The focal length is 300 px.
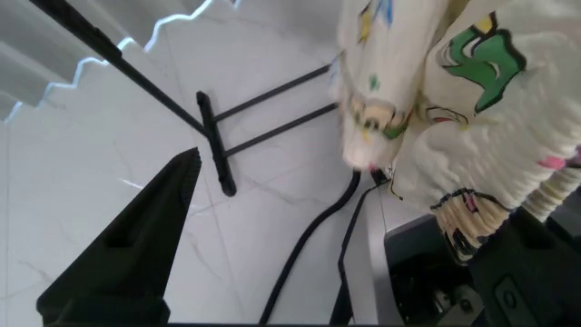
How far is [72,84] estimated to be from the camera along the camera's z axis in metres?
1.225

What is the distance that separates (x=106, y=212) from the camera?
1015 mm

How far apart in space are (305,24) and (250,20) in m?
0.221

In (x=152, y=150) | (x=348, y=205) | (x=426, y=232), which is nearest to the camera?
(x=426, y=232)

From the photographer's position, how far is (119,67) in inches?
23.06

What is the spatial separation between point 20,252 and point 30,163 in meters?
0.341

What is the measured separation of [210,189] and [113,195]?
37.2 centimetres

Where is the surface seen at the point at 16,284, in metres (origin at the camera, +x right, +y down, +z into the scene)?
(-0.928, 0.411, 1.003)

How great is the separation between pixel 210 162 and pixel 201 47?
1.561ft

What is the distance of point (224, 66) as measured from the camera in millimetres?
1089

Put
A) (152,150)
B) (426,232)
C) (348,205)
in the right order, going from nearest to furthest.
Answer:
(426,232), (348,205), (152,150)

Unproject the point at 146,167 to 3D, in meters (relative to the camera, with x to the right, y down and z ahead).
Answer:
(-0.495, 0.010, 1.033)

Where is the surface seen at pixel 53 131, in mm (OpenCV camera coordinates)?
(-947, -136, 1180)

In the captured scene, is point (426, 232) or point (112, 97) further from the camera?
point (112, 97)

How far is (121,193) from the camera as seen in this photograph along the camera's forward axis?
1025mm

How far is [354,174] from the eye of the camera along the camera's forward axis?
863 mm

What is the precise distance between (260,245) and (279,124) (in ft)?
1.264

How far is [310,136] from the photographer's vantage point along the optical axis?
932 mm

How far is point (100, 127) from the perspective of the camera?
44.60 inches

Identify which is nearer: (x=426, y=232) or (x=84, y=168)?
(x=426, y=232)

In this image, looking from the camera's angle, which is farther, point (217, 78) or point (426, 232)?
point (217, 78)

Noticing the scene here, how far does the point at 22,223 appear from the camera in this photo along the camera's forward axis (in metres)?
1.078

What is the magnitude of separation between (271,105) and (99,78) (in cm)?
76.9
